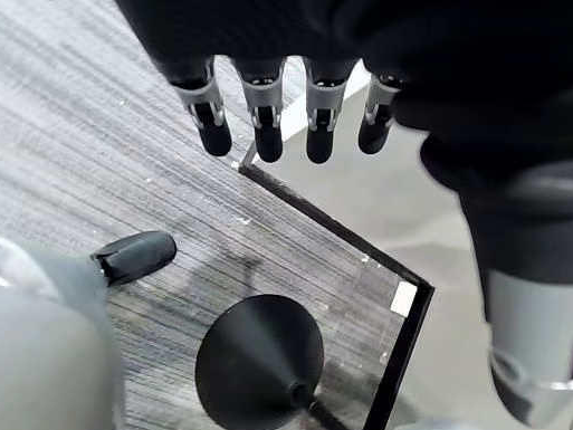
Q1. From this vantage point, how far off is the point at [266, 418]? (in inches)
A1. 26.1

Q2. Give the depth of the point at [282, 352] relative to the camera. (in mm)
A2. 685

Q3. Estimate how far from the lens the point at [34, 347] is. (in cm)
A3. 15.1

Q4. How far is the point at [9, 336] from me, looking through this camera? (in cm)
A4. 14.8

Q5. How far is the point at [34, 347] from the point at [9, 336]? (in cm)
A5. 1.0

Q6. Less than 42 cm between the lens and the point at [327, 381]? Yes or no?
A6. no

